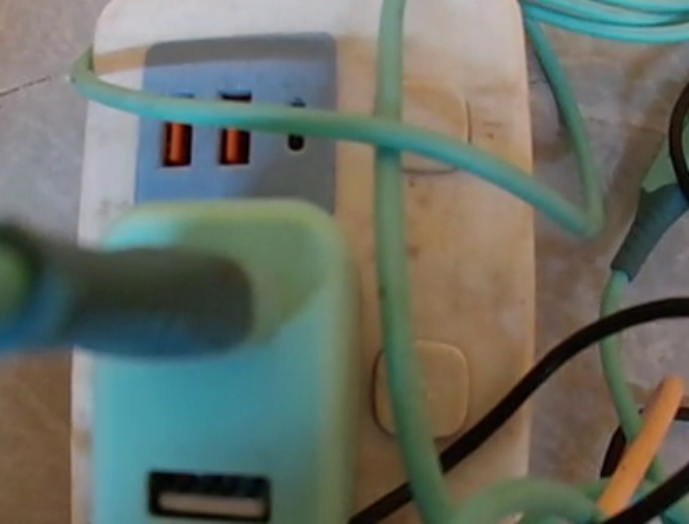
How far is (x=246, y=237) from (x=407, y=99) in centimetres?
5.8

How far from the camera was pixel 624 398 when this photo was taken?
12.4 centimetres

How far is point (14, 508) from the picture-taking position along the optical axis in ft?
0.458

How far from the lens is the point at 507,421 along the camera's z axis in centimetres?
11.1

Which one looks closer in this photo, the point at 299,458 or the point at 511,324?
the point at 299,458

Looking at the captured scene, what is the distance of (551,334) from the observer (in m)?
0.136

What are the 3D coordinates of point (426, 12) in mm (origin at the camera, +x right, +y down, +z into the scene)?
(15, -44, 117)

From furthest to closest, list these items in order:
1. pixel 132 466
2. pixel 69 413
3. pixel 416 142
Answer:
1. pixel 69 413
2. pixel 416 142
3. pixel 132 466

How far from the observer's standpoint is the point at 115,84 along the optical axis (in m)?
0.113

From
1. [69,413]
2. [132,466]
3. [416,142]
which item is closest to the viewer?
[132,466]

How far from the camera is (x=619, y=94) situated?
141mm

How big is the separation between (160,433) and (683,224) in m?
0.119

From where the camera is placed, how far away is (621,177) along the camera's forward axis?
0.139 metres

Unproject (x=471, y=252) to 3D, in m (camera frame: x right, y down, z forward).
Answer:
(0.021, -0.002, 0.114)

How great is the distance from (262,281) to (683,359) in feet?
0.346

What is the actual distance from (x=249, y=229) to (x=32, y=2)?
127mm

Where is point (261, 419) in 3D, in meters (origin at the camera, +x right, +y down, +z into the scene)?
(-0.008, 0.015, 0.065)

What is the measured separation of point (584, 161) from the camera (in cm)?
13.8

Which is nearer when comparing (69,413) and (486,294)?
(486,294)

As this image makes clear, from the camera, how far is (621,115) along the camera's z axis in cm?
14.1

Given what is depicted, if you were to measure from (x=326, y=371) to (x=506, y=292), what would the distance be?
0.055m

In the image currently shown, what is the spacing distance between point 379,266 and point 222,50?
4.5 cm
